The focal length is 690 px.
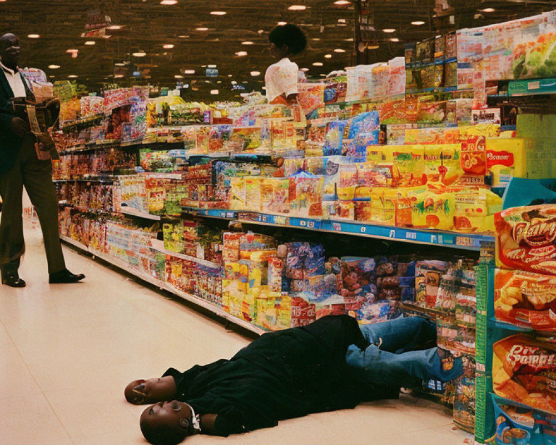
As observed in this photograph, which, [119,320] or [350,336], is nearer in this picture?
[350,336]

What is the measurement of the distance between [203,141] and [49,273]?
92.7 inches

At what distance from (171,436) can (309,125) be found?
8.22 ft

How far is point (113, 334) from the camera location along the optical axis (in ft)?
16.0

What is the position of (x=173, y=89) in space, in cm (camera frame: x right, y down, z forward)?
(-128, -162, 848)

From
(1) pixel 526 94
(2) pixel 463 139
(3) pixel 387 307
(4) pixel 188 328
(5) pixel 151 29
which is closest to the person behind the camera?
(1) pixel 526 94

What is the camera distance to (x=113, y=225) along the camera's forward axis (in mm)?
8062

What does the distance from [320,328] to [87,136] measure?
6.88 meters

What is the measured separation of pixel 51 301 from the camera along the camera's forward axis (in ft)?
19.9

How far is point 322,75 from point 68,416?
3.63 meters

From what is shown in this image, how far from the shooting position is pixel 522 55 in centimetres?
239

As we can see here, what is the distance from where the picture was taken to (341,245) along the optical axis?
444 cm

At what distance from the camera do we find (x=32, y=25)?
10102mm

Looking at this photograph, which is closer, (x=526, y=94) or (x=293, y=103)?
(x=526, y=94)

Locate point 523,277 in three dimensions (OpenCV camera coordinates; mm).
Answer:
(807, 182, 2279)

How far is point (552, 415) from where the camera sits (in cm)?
227

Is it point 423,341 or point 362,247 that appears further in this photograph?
point 362,247

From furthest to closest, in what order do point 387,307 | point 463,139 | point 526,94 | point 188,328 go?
point 188,328, point 387,307, point 463,139, point 526,94

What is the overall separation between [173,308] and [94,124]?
14.7 feet

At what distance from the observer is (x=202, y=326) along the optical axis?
5.11m

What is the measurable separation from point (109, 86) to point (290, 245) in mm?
5660

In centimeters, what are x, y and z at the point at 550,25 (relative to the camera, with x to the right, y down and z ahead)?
(95, -68, 241)

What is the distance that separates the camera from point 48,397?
355 centimetres
